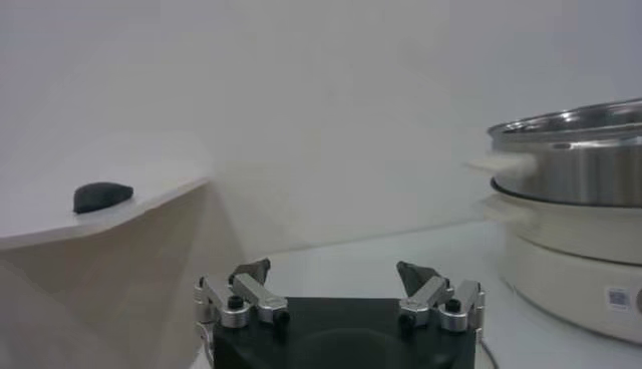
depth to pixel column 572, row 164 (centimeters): 32.2
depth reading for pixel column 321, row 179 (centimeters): 70.8
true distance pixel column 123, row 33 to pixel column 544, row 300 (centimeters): 80.9
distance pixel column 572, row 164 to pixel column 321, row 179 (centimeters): 45.9
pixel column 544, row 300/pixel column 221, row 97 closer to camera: pixel column 544, row 300
